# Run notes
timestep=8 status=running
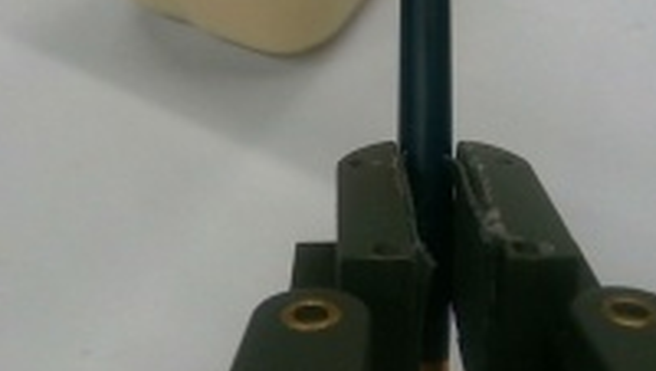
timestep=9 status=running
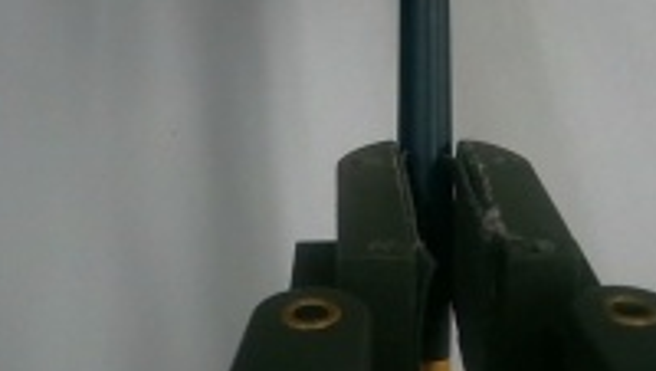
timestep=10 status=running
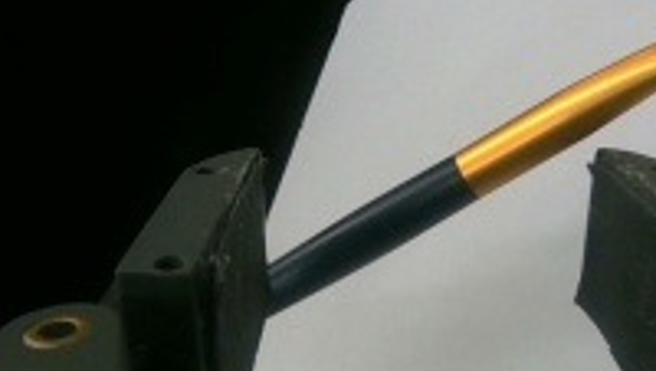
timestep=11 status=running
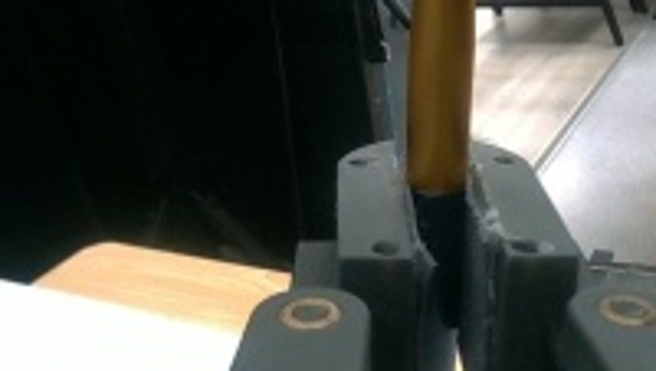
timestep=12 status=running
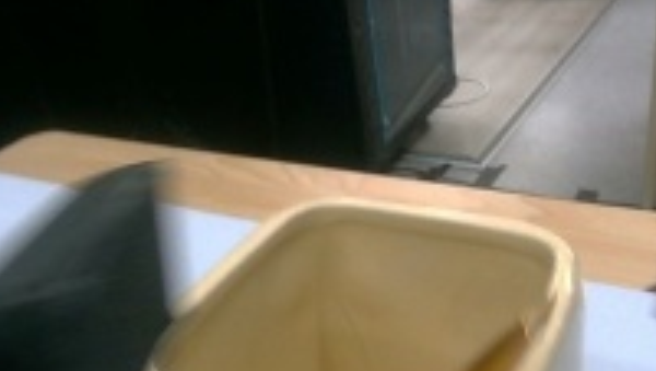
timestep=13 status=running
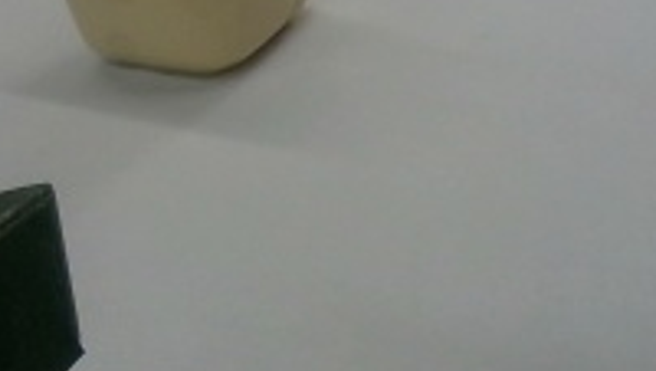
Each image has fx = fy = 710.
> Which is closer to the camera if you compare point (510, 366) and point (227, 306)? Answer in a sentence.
The nearer to the camera, of point (510, 366) and point (227, 306), is point (510, 366).
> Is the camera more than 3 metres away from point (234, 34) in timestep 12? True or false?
false
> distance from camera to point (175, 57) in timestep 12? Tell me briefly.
Point (175, 57) in timestep 12 is at a depth of 1.484 metres.
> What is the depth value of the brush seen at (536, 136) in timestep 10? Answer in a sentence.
The depth of the brush seen at (536, 136) in timestep 10 is 0.096 metres.
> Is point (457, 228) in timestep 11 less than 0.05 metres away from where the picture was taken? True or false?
false
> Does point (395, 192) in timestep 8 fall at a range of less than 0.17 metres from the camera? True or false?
true
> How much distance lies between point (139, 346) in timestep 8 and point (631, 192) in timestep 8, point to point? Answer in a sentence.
Taking depth into account, point (139, 346) in timestep 8 and point (631, 192) in timestep 8 are 0.136 metres apart.
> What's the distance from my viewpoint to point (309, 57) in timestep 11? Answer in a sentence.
The z-distance from the camera to point (309, 57) in timestep 11 is 1.410 metres.
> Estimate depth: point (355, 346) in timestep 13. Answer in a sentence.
Looking through the camera, point (355, 346) in timestep 13 is about 0.171 metres away.
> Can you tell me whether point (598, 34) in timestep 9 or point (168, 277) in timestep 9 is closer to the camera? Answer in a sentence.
Between point (168, 277) in timestep 9 and point (598, 34) in timestep 9, the nearer to the camera turns out to be point (168, 277) in timestep 9.
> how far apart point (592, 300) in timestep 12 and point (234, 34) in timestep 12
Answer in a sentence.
distance from point (592, 300) in timestep 12 to point (234, 34) in timestep 12 is roughly 1.176 metres
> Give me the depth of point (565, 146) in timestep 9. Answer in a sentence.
Point (565, 146) in timestep 9 appears at a camera distance of 0.194 metres.
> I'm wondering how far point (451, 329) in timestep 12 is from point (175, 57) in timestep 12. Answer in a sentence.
A straight line from point (175, 57) in timestep 12 to point (451, 329) in timestep 12 would be 1.368 metres long.
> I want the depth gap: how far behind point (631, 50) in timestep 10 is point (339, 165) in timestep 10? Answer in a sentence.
The camera's distance to point (339, 165) in timestep 10 is greater than its distance to point (631, 50) in timestep 10 by 0.229 metres.
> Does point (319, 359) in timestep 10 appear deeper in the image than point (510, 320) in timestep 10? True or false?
true
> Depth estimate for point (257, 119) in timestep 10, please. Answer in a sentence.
Point (257, 119) in timestep 10 lies at roughly 1.260 metres from the camera.
